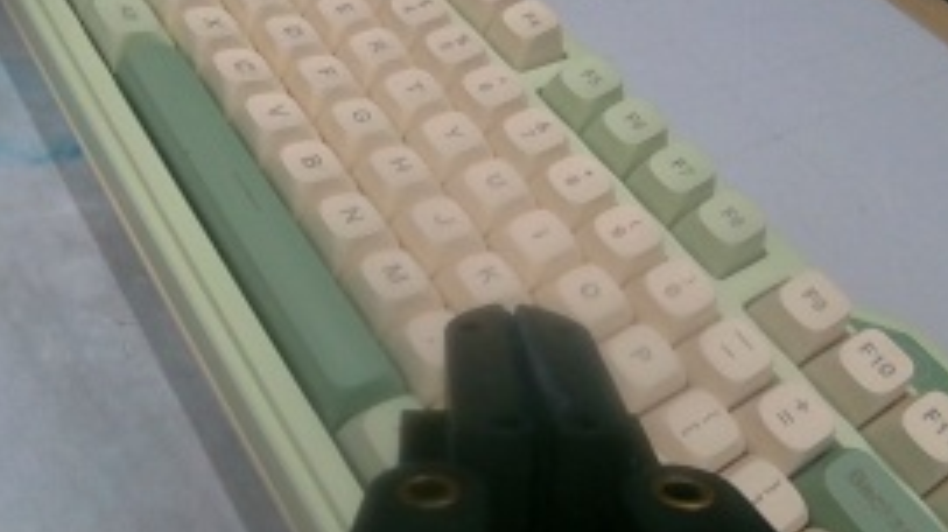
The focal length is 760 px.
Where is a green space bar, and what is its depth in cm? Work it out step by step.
Pixel: (239, 225)
Opposite edges: (219, 246), (283, 203)
Span in the image = √((283 - 219)² + (246 - 203)²) = 77 px
True span ≈ 1.7 cm
Distance = focal length × true span / span in the image = 760 × 1.7 / 77 = 16.8 cm
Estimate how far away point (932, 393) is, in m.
0.17
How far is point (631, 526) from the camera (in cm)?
7.0
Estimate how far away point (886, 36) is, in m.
0.35
